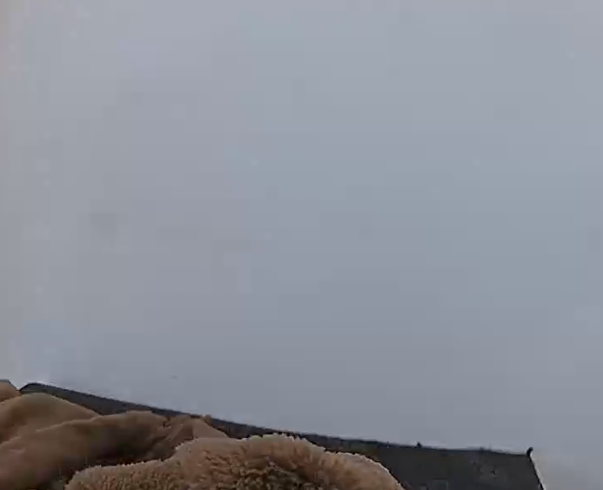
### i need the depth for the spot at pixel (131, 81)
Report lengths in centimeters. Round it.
Its depth is about 82 cm.

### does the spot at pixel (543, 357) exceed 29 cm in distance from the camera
Yes.

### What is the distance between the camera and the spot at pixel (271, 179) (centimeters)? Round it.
I'd estimate 76 cm.

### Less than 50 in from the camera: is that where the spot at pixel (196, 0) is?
Yes.

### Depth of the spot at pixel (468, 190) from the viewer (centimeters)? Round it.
Roughly 70 cm from the viewpoint.

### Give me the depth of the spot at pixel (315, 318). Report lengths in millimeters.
Maybe 743 mm.

